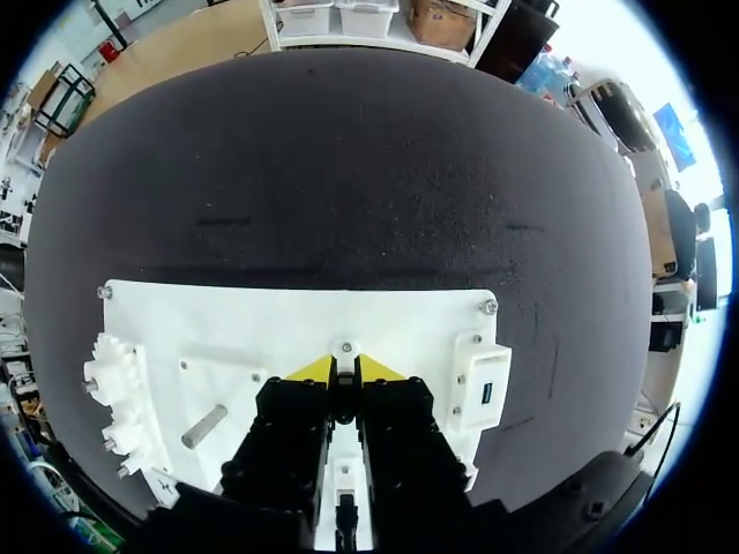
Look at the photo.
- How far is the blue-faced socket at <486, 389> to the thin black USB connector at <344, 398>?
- 79 millimetres
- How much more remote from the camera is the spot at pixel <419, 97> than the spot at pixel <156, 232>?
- 23 millimetres
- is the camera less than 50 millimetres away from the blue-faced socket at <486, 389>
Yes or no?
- no
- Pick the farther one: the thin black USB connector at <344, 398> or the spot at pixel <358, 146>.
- the spot at pixel <358, 146>
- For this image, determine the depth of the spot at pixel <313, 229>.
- 139 millimetres
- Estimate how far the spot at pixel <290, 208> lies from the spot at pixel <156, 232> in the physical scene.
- 105 millimetres
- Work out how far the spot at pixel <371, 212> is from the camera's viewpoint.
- 142 millimetres
